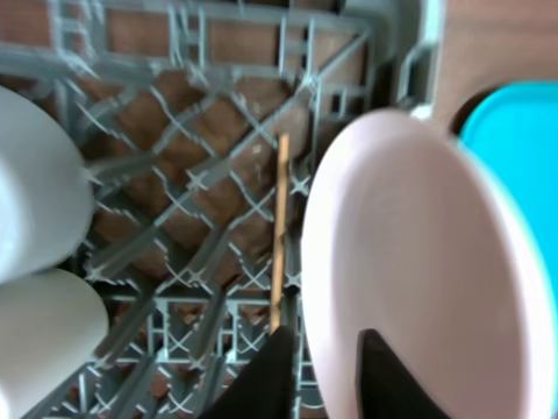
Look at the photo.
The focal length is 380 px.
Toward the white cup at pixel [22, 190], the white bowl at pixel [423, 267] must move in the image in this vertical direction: up.
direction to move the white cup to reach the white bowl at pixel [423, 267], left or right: right
